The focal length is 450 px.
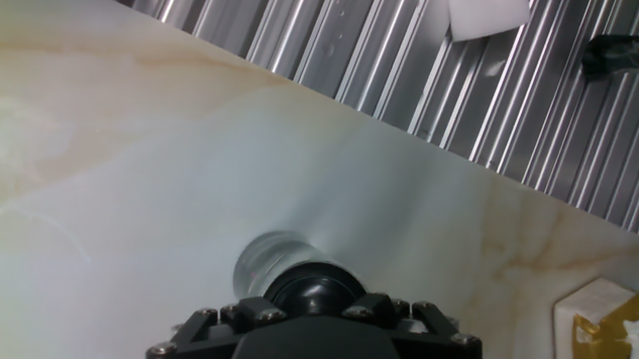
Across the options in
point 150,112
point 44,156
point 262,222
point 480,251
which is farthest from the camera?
point 480,251

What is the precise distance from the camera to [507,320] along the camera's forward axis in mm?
494

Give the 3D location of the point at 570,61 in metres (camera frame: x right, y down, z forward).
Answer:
(0.267, -0.126, 0.484)

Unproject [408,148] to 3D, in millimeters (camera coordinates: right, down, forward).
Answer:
(78, -27, 397)

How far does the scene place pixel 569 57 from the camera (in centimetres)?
48.2

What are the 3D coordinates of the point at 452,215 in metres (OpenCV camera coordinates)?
(0.127, 0.034, 0.434)

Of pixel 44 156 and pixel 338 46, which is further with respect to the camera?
pixel 338 46

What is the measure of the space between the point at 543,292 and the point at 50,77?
51.4cm

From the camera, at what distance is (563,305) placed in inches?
20.39

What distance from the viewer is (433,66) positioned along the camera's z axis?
0.399 m

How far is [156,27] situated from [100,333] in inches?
7.91

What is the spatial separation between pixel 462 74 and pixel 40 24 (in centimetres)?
32.9

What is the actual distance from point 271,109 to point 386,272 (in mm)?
180

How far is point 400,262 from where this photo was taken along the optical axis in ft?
1.353

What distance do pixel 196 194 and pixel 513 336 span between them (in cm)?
38.7

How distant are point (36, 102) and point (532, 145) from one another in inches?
17.24

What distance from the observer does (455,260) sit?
0.445 metres

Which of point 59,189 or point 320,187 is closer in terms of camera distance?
point 59,189

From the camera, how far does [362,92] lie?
0.370 m

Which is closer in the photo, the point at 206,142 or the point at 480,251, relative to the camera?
the point at 206,142

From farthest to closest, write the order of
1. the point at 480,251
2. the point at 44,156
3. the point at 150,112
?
1. the point at 480,251
2. the point at 150,112
3. the point at 44,156

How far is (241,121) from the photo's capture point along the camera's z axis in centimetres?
32.4

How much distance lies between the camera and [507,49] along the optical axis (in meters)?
0.437
